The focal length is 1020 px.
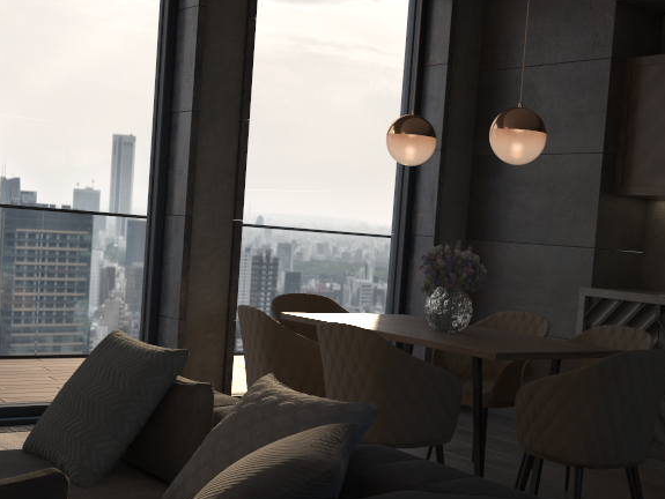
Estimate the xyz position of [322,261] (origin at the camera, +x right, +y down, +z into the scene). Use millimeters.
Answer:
(-67, 85, 6925)

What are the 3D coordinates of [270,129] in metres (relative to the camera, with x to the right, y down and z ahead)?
(-0.39, -0.76, 6.64)

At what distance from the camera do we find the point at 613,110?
6.38 metres

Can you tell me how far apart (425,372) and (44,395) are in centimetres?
292

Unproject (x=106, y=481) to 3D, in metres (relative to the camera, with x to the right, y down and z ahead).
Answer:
(-0.67, 0.69, 3.08)

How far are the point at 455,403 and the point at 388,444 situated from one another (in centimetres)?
31

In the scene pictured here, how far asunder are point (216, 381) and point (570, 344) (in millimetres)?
2596

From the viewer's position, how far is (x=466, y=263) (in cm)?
446

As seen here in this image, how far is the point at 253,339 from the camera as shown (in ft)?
14.1

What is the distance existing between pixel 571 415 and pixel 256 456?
1684mm

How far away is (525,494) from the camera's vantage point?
7.73ft

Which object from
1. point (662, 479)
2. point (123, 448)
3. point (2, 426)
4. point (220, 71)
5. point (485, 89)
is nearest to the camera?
point (123, 448)

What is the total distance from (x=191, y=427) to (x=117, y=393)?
0.84 ft

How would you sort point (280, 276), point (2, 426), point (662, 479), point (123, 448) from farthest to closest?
point (280, 276) → point (2, 426) → point (662, 479) → point (123, 448)

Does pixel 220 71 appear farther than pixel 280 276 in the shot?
No

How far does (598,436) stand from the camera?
3567 millimetres

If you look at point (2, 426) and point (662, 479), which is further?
point (2, 426)

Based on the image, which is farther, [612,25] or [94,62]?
[612,25]

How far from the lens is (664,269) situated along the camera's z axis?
6.48 meters

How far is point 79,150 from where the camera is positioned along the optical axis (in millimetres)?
5918

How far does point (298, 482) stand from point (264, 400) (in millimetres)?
730

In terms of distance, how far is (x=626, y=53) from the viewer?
642 centimetres

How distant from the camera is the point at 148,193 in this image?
20.3 feet
